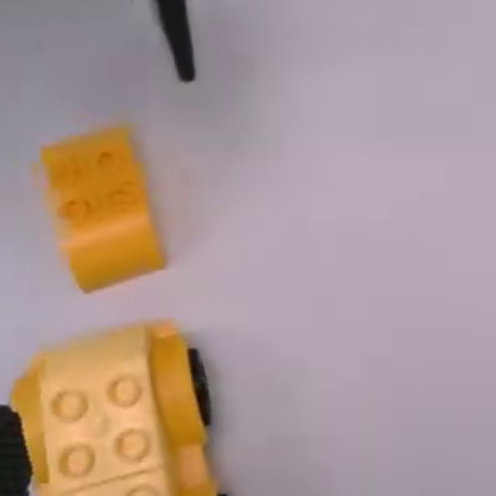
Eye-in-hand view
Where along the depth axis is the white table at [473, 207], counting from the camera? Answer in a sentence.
By my estimate, the white table is 27.4 centimeters from the camera.
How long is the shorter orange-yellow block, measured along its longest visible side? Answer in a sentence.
The span of the shorter orange-yellow block along its longest direction is 5.6 centimeters.
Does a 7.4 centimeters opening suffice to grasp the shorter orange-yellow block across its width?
Yes.
